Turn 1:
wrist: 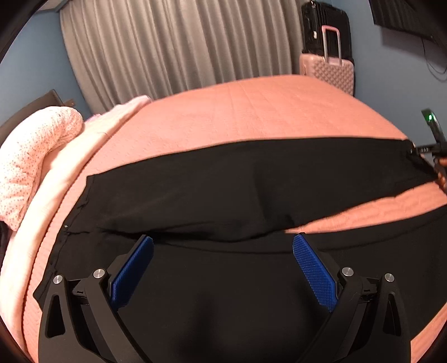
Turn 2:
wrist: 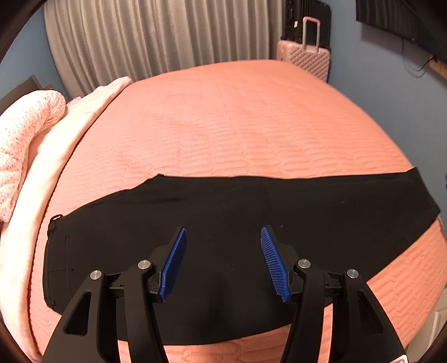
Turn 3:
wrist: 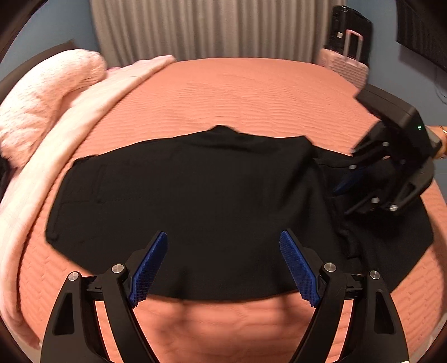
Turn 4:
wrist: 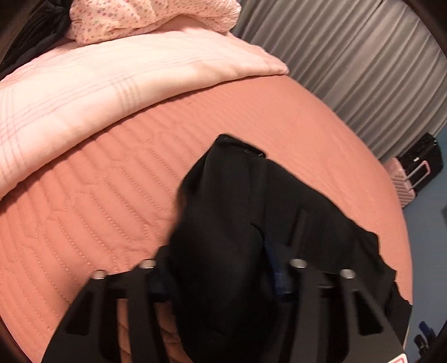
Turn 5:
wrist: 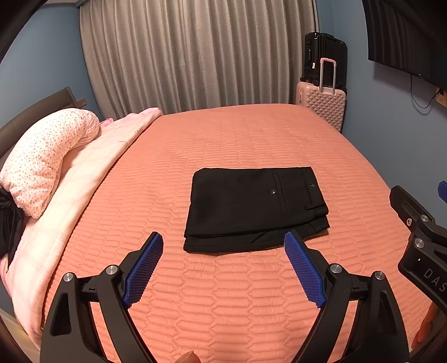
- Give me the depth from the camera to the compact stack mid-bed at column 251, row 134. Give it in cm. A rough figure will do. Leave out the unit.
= 74
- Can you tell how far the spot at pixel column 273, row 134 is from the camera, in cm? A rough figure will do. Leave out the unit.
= 73
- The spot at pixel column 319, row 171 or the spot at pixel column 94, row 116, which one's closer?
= spot at pixel column 319, row 171
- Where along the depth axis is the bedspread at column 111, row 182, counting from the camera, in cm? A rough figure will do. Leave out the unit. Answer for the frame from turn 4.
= 11
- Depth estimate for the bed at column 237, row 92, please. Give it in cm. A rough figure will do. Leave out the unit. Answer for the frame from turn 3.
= 42
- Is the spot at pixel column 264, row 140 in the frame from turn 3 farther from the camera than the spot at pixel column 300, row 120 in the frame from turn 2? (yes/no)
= no
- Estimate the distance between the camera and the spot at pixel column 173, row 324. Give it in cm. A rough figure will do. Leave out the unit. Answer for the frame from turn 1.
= 12
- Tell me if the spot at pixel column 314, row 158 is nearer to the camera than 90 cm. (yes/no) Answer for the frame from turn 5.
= yes
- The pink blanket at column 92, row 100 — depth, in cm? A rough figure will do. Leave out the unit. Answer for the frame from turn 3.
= 44
